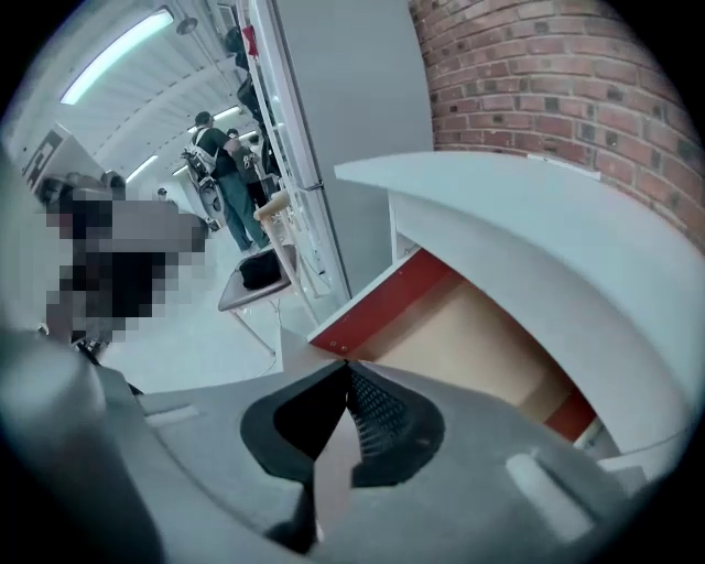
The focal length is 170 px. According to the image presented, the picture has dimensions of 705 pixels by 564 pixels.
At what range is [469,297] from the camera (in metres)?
0.246

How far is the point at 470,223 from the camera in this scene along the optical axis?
0.100 m

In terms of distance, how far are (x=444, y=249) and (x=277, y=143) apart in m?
1.062

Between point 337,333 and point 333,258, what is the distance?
0.447 meters

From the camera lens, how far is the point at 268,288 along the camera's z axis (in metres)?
0.575

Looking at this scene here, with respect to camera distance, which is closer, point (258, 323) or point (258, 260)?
point (258, 260)

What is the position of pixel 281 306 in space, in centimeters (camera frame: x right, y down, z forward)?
(-48.4, 17.7, 113.8)

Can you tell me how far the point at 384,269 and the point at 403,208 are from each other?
0.637m

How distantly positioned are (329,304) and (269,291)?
1.746ft

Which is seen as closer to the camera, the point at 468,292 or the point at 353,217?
the point at 468,292

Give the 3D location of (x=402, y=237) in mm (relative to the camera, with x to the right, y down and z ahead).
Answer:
(77, -64, 230)

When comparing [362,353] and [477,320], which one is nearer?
[477,320]

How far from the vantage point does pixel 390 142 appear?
476 mm

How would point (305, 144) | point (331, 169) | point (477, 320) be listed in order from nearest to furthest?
point (477, 320) < point (305, 144) < point (331, 169)

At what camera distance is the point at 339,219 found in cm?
58.4

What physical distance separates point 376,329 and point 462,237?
22.7 cm

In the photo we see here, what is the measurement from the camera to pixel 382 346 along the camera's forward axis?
0.951ft

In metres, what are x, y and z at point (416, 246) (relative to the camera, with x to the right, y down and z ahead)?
(0.103, -0.055, 0.241)

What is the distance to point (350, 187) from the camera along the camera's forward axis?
1.744 ft

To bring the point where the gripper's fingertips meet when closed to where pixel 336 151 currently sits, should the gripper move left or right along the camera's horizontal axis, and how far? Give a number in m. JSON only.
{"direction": "left", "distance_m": 0.033}

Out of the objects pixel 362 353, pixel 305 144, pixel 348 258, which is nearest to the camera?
pixel 362 353

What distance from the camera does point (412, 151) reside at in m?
0.517

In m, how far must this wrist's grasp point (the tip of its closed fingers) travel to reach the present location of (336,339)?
0.180

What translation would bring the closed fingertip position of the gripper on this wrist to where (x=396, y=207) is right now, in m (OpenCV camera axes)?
(0.067, -0.149, 0.094)

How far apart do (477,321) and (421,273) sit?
12.1 centimetres

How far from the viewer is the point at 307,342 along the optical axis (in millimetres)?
264

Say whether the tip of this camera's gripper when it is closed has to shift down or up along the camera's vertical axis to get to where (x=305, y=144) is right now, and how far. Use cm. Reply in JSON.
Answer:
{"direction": "up", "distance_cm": 46.0}
